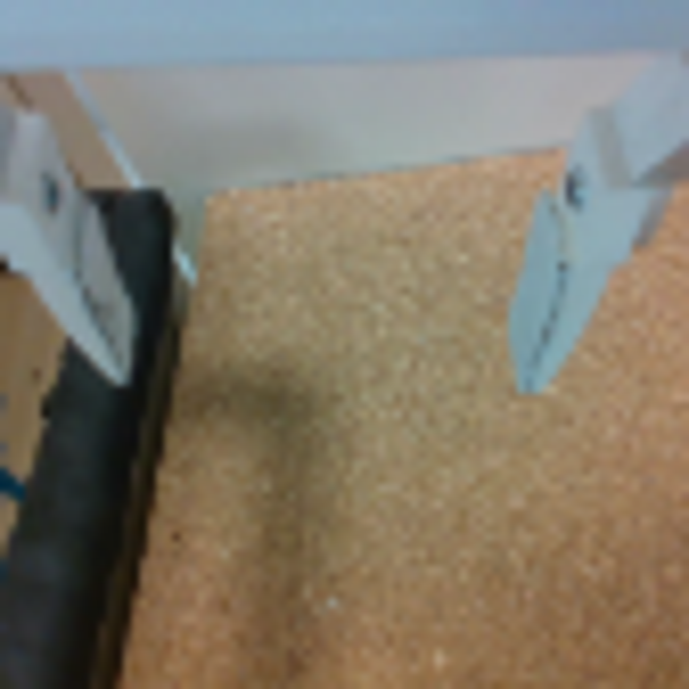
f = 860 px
Q: The spot at (36, 479) is less than 16 cm from camera, true? Answer yes or no.
A: No
Q: How long would a straight line from the spot at (151, 594) to the spot at (36, 479) be? Reply in plain English.
A: That's roughly 15.9 cm.
Q: how far is it the spot at (496, 463) to the spot at (504, 217)
Reply in plain English.
A: Around 14.9 cm, point to point.
Q: Give the depth of the spot at (496, 463) relative to the camera. Reply in plain English.
A: I'd say 39.7 cm.
